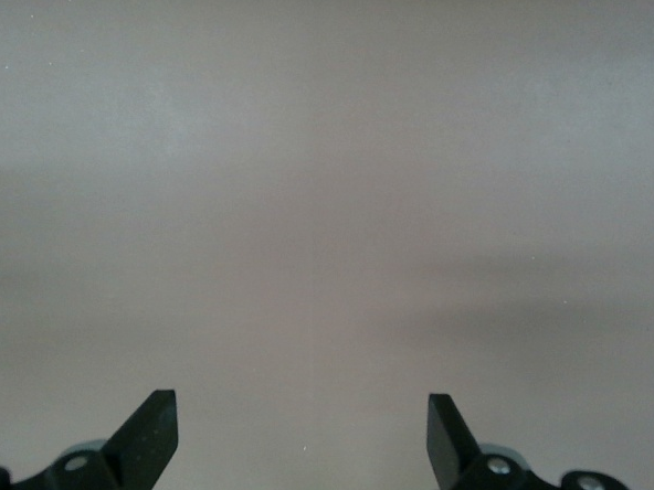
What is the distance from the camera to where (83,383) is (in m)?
0.62

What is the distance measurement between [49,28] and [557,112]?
65.0 cm

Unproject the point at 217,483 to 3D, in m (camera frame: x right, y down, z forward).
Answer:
(-0.167, 0.363, 0.645)

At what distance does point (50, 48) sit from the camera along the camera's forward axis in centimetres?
54.1

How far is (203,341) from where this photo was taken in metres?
0.60

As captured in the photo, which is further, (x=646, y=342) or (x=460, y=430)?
(x=646, y=342)

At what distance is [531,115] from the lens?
0.54 meters

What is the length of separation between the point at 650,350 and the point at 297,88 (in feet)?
1.99

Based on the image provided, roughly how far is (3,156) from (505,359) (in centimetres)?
73.5

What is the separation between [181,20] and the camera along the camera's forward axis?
1.742 ft

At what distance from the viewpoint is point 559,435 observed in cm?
61.6

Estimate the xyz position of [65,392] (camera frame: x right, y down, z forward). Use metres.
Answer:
(-0.381, 0.215, 0.624)

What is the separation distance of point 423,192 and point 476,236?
9.4 cm

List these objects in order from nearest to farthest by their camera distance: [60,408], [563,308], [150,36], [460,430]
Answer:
[460,430] → [150,36] → [563,308] → [60,408]

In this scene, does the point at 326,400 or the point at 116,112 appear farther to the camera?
the point at 326,400

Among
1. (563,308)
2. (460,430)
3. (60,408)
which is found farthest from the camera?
(60,408)

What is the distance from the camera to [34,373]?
2.034 ft

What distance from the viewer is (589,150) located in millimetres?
545

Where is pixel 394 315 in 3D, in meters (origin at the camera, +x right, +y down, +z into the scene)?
(0.094, 0.097, 0.591)

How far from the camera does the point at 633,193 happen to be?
21.78 inches

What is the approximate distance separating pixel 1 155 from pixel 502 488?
687mm

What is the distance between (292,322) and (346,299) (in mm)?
82

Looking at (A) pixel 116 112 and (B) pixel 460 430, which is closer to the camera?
(B) pixel 460 430
